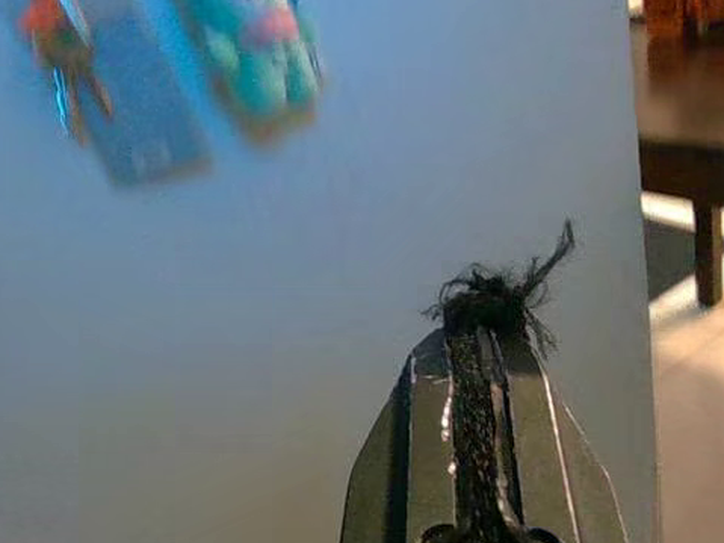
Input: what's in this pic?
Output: A gripper with frayed black material at its tip is in front of a plain pale blue-grey surface with blurry colourful items at the top left and brown wooden furniture at the right.
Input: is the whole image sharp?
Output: No, the colourful items at the top left are blurry while the frayed gripper tip is clearer.
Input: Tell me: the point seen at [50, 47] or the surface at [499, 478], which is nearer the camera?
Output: surface at [499, 478]
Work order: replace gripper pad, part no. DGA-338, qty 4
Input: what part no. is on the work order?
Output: DGA-338
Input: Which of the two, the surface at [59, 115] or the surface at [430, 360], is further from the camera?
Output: surface at [59, 115]
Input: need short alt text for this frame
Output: Gripper with a frayed dark tip in front of a smooth blue-grey surface.
